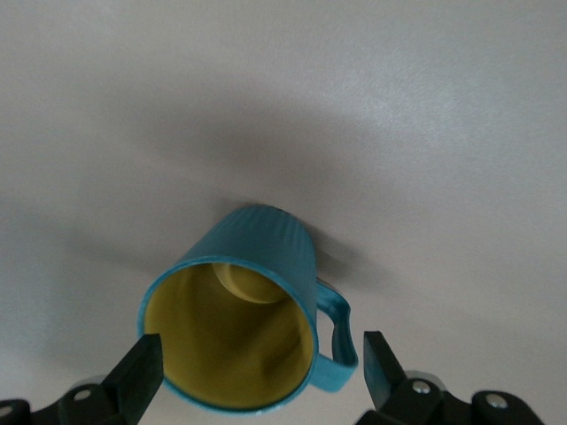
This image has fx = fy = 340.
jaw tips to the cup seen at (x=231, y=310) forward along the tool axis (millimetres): 60
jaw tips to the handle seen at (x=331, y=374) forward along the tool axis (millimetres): 11
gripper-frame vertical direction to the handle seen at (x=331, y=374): down
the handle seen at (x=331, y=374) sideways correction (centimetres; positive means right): 3.5
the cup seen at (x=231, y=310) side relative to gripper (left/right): left
